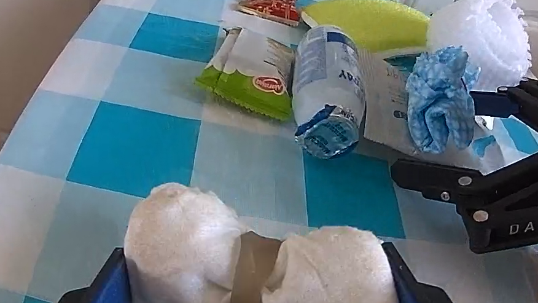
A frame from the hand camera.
Input: If the camera fired its flash, would the bottle at (x=323, y=85) catch less of that light than the white taped roll?
Output: yes
Input: When rendering a z-buffer whose values increase with distance from the camera, which has the smaller value, the bottle at (x=323, y=85) or the white taped roll?
Output: the white taped roll
